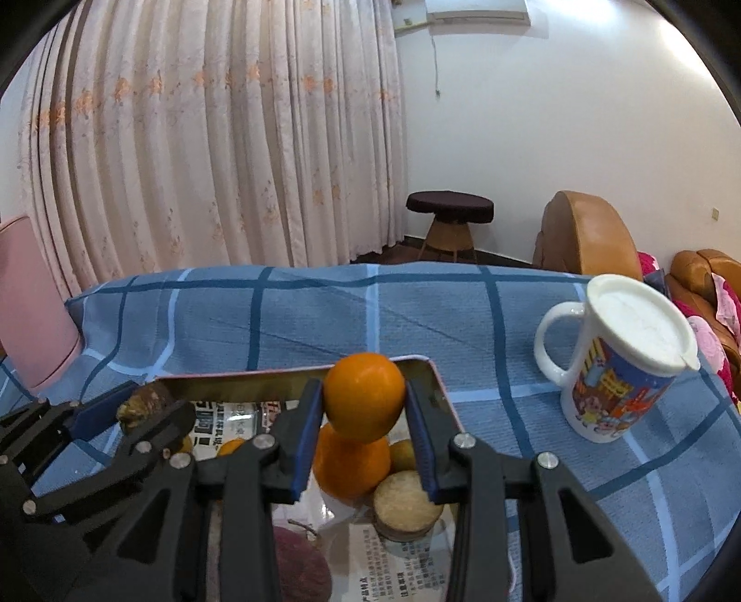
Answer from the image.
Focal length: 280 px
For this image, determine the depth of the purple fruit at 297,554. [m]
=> Roughly 0.082m.
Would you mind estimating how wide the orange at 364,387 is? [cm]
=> I'd say 3.1cm.
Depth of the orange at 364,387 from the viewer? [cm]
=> Depth: 10.3cm.
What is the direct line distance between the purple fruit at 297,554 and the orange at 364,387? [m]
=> Around 0.077m, point to point.
